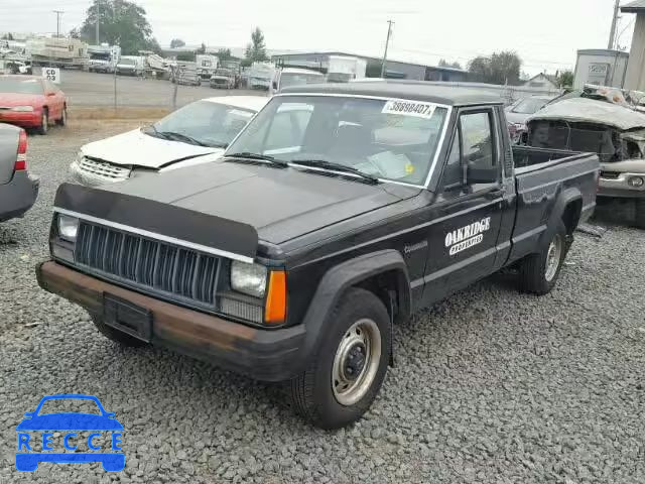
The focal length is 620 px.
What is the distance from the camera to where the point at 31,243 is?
21.6ft

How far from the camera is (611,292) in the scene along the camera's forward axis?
639 cm

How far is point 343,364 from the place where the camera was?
3451 millimetres

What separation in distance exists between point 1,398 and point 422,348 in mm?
2821

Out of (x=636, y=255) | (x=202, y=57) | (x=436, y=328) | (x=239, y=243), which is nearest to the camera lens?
(x=239, y=243)

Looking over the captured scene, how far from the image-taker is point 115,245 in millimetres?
3486

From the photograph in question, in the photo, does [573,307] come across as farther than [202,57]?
No

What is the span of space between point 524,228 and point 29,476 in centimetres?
408

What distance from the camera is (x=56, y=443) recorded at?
3236 mm

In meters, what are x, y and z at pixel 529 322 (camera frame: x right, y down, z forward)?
(1.80, 0.70, 5.41)

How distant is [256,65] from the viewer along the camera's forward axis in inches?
1905

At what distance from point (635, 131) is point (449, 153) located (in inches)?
278

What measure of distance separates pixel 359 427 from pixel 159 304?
135 centimetres

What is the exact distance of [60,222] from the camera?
3.84 meters

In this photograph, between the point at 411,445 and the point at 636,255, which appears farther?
the point at 636,255

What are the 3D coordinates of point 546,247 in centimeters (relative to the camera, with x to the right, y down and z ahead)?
(208, 5, 577)

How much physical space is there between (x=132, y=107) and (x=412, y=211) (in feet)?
71.7

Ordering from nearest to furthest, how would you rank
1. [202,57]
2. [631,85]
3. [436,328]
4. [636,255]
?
[436,328] < [636,255] < [631,85] < [202,57]

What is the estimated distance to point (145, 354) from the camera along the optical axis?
168 inches

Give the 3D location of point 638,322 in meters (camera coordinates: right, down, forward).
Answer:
(2.85, 0.72, 5.62)

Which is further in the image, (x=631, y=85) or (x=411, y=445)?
(x=631, y=85)

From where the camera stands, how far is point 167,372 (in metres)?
4.02

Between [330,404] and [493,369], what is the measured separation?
1.61 m
